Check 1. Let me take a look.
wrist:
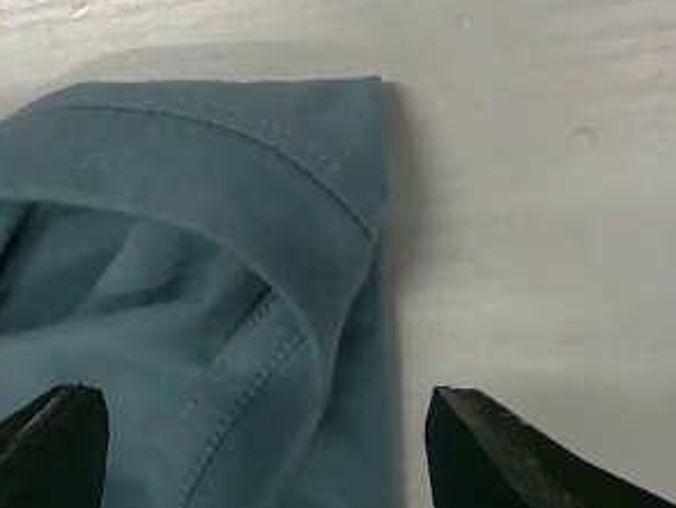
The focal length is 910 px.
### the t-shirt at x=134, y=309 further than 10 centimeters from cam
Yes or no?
yes

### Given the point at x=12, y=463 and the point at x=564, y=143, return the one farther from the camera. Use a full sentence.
Between the point at x=564, y=143 and the point at x=12, y=463, the one that lies farther from the camera is the point at x=564, y=143.

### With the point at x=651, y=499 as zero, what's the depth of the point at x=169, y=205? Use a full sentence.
In this image, the point at x=169, y=205 is behind the point at x=651, y=499 by roughly 5.5 centimeters.

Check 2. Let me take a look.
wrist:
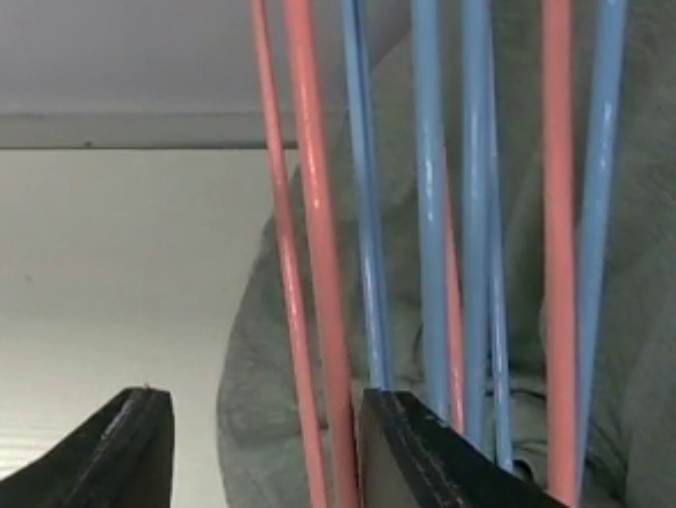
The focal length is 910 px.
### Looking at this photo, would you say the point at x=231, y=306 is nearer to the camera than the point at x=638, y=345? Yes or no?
no

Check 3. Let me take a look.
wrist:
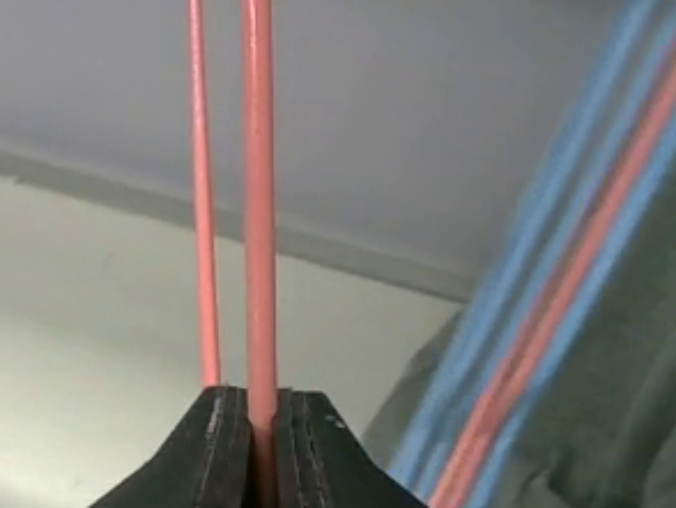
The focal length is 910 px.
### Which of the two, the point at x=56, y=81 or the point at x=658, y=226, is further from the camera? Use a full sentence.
Between the point at x=56, y=81 and the point at x=658, y=226, the more distant from the lens is the point at x=56, y=81.

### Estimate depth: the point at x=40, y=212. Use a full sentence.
In camera coordinates, the point at x=40, y=212 has a depth of 68.5 centimeters.

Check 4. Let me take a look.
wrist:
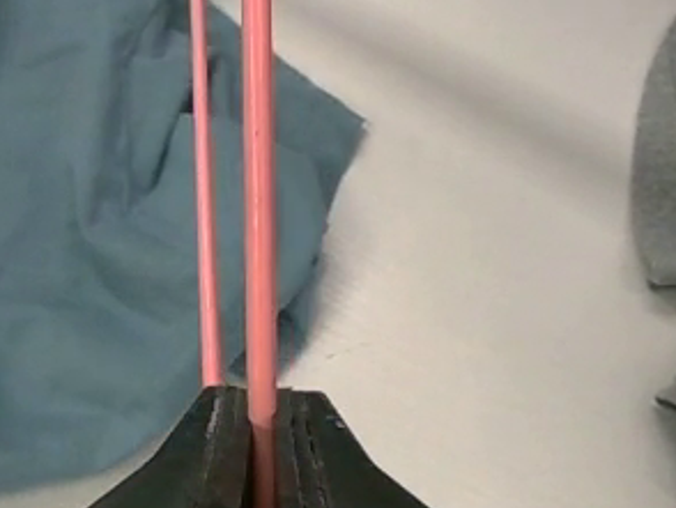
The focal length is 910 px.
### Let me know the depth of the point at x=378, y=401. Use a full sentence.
The point at x=378, y=401 lies at roughly 40.4 centimeters from the camera.

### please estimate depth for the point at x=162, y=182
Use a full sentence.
The camera is separated from the point at x=162, y=182 by 41.1 centimeters.

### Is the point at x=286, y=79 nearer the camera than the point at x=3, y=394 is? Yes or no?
no

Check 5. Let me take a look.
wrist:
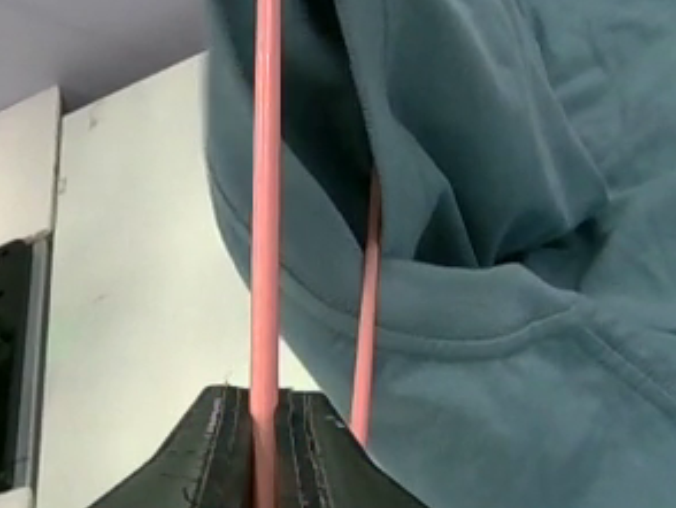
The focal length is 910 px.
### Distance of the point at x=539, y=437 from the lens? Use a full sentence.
The distance between the lens and the point at x=539, y=437 is 29.1 centimeters.

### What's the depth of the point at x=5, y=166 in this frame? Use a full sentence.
Looking through the camera, the point at x=5, y=166 is about 65.8 centimeters away.

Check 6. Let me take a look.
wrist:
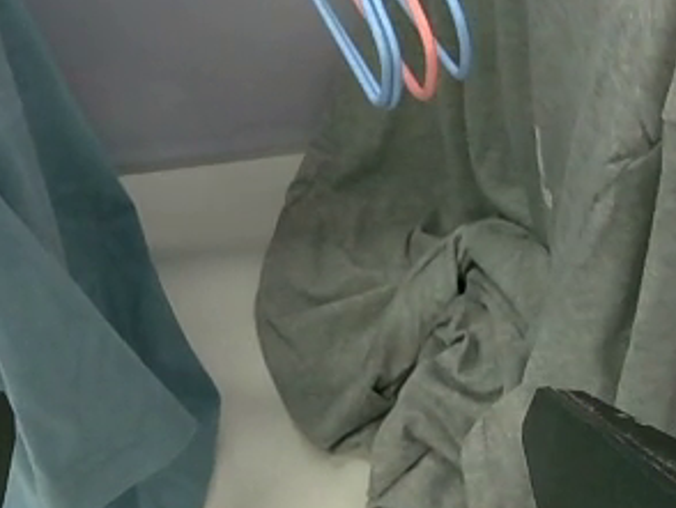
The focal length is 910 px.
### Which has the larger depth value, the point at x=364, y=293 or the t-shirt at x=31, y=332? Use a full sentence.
Checking the point at x=364, y=293 against the t-shirt at x=31, y=332, the farther from the camera turns out to be the point at x=364, y=293.

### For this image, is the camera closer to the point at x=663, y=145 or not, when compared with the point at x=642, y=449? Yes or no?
no

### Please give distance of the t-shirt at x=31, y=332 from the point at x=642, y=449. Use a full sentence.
The straight-line distance between the t-shirt at x=31, y=332 and the point at x=642, y=449 is 26.9 centimeters.

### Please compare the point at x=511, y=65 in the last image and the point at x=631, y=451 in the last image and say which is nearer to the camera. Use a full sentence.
The nearer to the camera, of the point at x=511, y=65 in the last image and the point at x=631, y=451 in the last image, is the point at x=631, y=451 in the last image.

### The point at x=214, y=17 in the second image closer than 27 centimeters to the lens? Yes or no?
no

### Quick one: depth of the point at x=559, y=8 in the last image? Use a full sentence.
The point at x=559, y=8 in the last image has a depth from the camera of 38.3 centimeters.

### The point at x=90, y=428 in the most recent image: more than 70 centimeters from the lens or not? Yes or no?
no

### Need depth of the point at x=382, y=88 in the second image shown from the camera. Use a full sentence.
In camera coordinates, the point at x=382, y=88 in the second image shown has a depth of 49.1 centimeters.

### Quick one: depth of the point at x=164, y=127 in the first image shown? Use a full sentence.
The z-distance from the camera to the point at x=164, y=127 in the first image shown is 15.7 centimeters.

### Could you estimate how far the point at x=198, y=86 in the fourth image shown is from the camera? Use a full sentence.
The distance from the camera to the point at x=198, y=86 in the fourth image shown is 42.5 centimeters.

